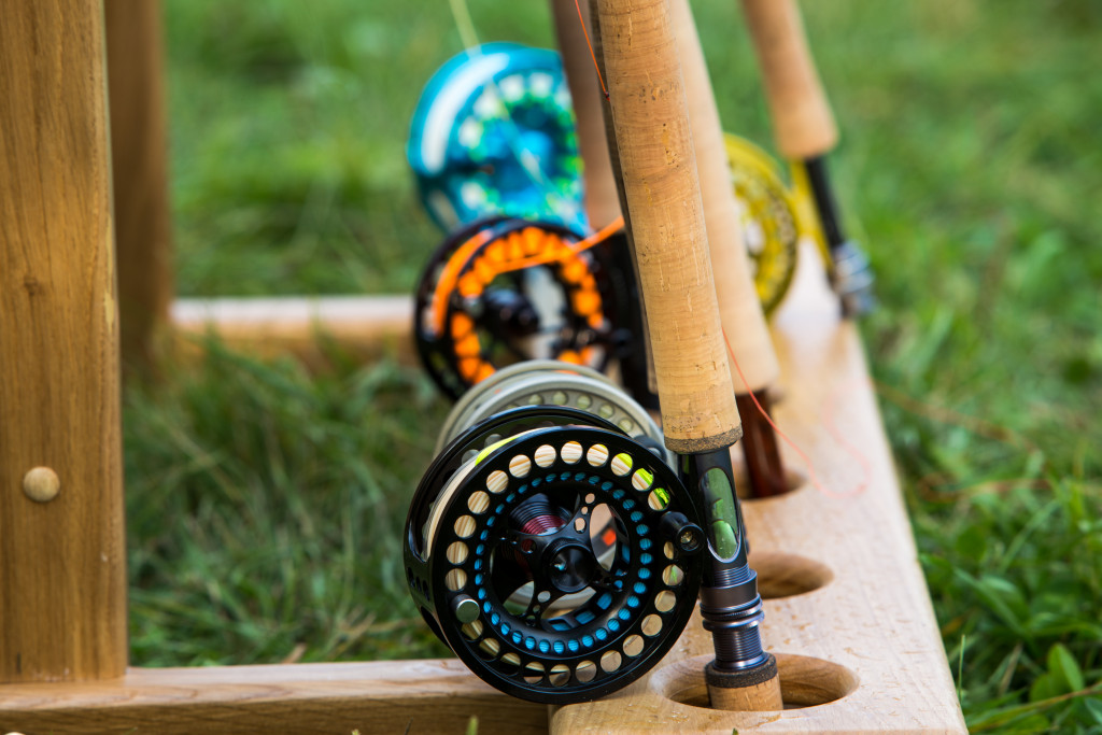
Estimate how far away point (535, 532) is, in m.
1.374
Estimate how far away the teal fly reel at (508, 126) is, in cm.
172.4
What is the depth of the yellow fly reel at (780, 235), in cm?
164.6
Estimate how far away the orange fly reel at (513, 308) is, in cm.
158.1
